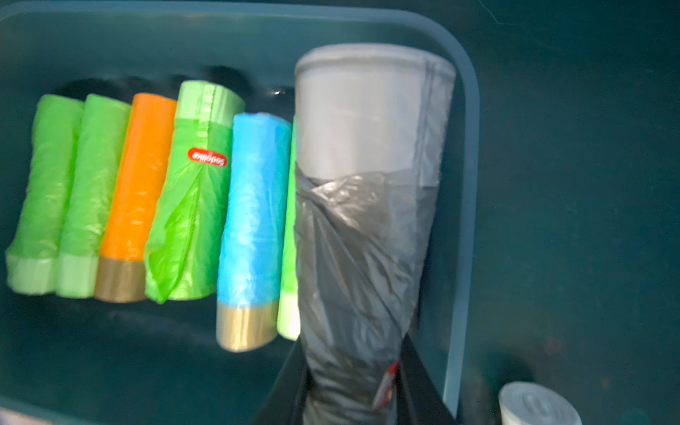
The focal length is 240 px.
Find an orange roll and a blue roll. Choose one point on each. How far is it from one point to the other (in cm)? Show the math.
Orange roll: at (121, 273), depth: about 17.2 cm
Blue roll: at (249, 279), depth: about 15.9 cm
Offset in the image plane: about 9.7 cm
Depth offset = 17.2 - 15.9 = 1.3 cm
Distance = sqrt(offset in the image plane^2 + depth offset^2) = sqrt(9.7^2 + 1.3^2) = 9.8 cm
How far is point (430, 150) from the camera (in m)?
0.070
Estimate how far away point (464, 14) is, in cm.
20.1
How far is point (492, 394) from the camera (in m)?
0.183
